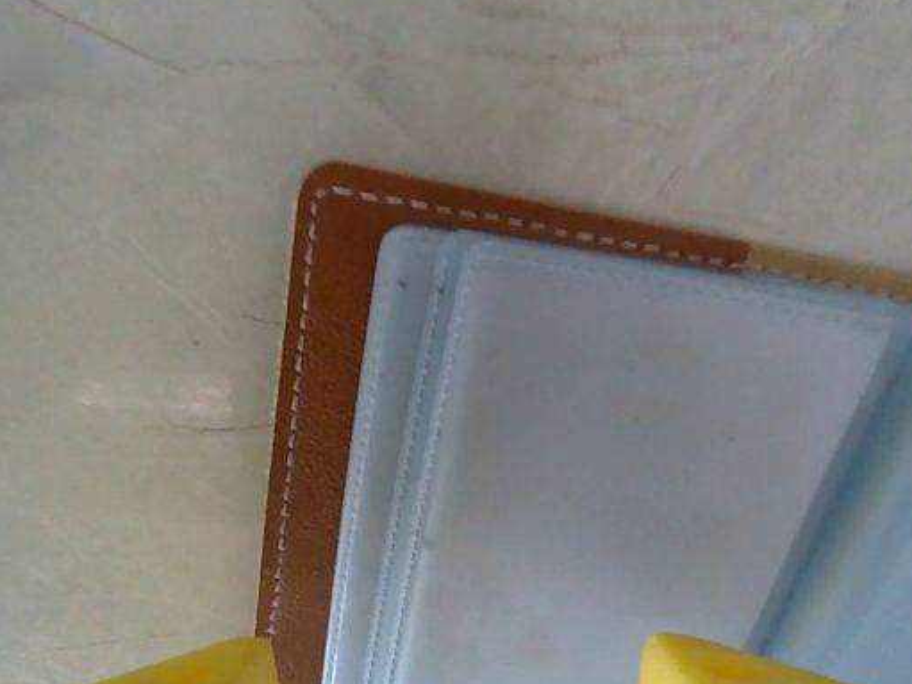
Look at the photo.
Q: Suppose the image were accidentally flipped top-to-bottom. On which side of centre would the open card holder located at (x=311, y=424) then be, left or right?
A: Left
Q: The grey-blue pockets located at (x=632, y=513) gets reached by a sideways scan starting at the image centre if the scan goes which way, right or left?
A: Right
